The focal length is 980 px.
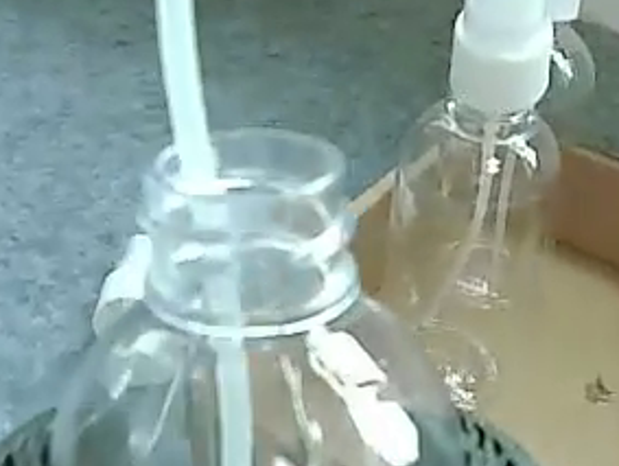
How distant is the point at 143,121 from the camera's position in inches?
15.89

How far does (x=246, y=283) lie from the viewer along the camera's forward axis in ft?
0.308

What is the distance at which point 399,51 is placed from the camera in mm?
456

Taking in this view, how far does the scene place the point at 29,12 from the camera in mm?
470

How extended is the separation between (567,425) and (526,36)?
5.08 inches

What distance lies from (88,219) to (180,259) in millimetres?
270

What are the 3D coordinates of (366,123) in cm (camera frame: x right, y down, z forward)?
(2.4, -4.5, 40.9)

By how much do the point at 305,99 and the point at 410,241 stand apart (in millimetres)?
160

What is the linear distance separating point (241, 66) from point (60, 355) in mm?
182

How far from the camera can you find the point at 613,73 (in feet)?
1.481

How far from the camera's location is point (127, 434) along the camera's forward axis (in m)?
0.100

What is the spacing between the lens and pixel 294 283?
0.095 metres

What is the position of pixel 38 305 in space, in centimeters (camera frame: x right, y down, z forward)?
(-8.8, 2.4, 32.1)

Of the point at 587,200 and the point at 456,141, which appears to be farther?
the point at 587,200

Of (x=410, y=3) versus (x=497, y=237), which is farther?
(x=410, y=3)

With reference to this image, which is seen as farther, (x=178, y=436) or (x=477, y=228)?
(x=477, y=228)

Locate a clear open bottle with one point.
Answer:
(246,449)

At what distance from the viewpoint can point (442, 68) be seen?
0.445 metres
